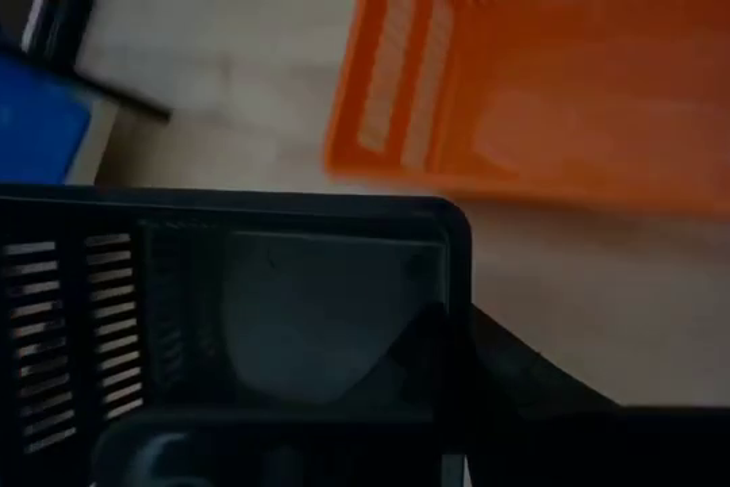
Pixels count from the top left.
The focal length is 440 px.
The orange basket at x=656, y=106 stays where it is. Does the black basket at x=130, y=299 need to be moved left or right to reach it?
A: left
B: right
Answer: B
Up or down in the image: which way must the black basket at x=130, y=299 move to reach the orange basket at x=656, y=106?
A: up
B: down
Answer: A
